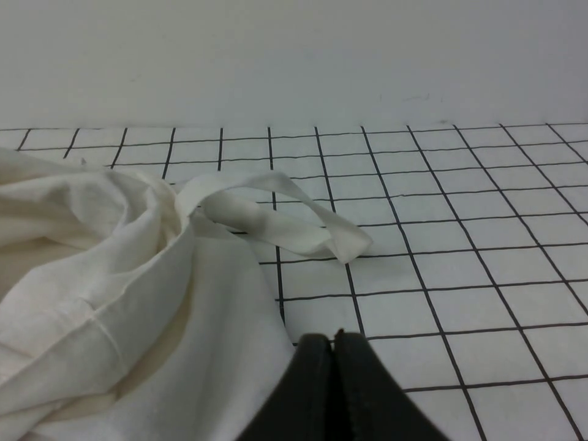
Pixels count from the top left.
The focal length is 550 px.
[request] Pixel x=199, y=23 — depth? (in inches) A rough figure will do.
[reply] Looks like 20 inches.
[request] From the camera's point of view, is pixel x=553, y=201 or pixel x=469, y=361 farther away?
[reply] I think pixel x=553, y=201.
[request] I want to know how far pixel x=231, y=420 is from the camera. (in inches) A rough figure will do.
[reply] I'd say 11 inches.
[request] Where along the depth axis is pixel x=492, y=294, counting from the camera? (in inches) A rough figure will do.
[reply] Its depth is about 14 inches.
[request] Pixel x=503, y=225 is how far from the camera? (in inches) A rough figure will do.
[reply] Roughly 16 inches from the viewpoint.
[request] How much distance lies between pixel x=553, y=201 and pixel x=231, y=420, point to point? (in inches) A rough figure will do.
[reply] Straight line: 12 inches.
[request] What's the z-distance of pixel x=538, y=323 from the camera? (in inches) A rough figure will do.
[reply] It's about 13 inches away.
[request] If you measured straight from pixel x=503, y=225 to pixel x=469, y=361 with a ruler, what would you get? (in inches) A rough figure will do.
[reply] It's about 6 inches.
